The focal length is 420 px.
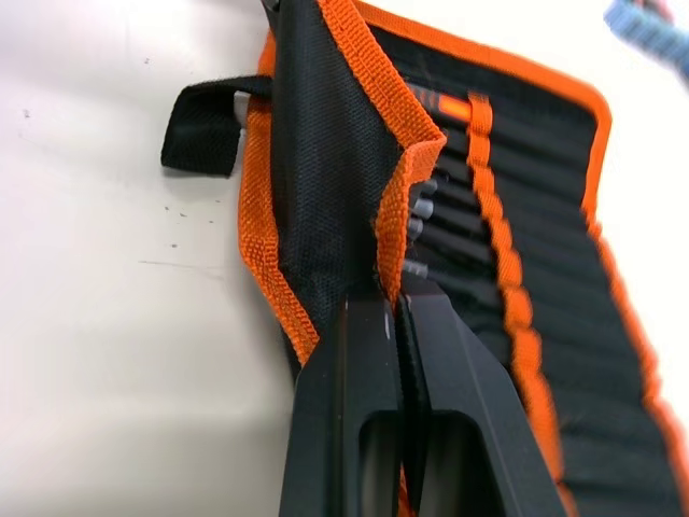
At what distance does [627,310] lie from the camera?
16.3 centimetres

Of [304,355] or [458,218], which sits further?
[458,218]

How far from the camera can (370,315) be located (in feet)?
0.238

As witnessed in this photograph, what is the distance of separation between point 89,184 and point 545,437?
0.148 m

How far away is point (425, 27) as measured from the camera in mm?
189

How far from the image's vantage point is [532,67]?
0.677 feet

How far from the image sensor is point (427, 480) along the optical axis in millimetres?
63

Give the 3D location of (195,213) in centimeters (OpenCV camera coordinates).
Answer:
(-4.6, -1.3, 13.3)

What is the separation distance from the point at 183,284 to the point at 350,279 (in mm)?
50

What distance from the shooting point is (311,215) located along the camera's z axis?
109mm

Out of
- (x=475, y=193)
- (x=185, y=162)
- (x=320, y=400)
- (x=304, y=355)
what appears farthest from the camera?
(x=475, y=193)

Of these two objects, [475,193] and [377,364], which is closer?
[377,364]

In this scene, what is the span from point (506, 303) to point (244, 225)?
0.090 meters

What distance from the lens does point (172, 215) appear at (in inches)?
5.11

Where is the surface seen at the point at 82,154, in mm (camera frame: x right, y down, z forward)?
(-78, -30, 127)

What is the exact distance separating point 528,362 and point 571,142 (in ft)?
0.421

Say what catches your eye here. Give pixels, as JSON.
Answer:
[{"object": "black tie strap", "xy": [206, 124]}]

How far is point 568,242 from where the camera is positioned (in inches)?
7.01
